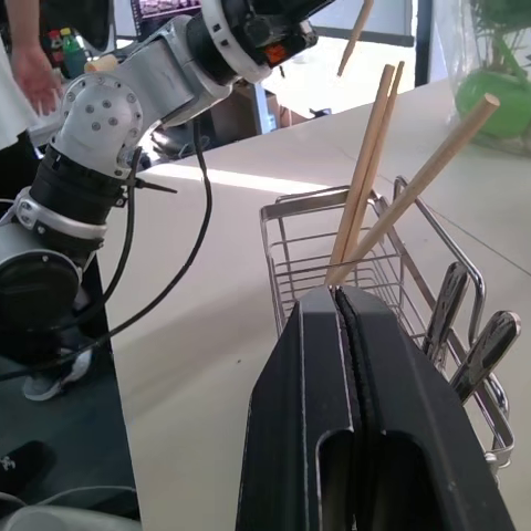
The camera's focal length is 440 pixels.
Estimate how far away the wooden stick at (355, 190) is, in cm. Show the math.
Real size ≈ 13.6 cm
Opposite edges: (335, 263), (390, 65)
Size in pixels = √((390 − 335)² + (263 − 65)²) = 205 px
Depth = focal length × real size ÷ size in pixels = 440 × 13.6 ÷ 205 = 29.2 cm
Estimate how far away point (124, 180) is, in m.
0.31
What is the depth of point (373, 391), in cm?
6.2
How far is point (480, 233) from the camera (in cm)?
49.3
